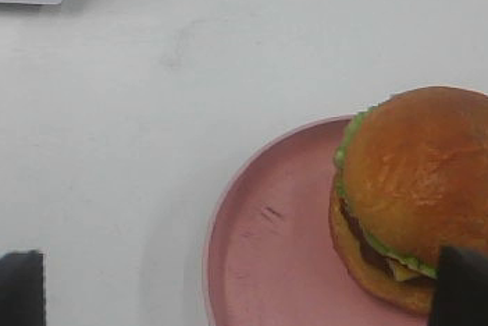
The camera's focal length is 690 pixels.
the burger @ <446, 192> sideways distance from gripper - Right 95 mm
the pink plate @ <281, 300> sideways distance from gripper - Right 26 mm
the pink plate @ <281, 300> camera distance - 365 mm
estimated depth of the burger @ <446, 192> - 309 mm
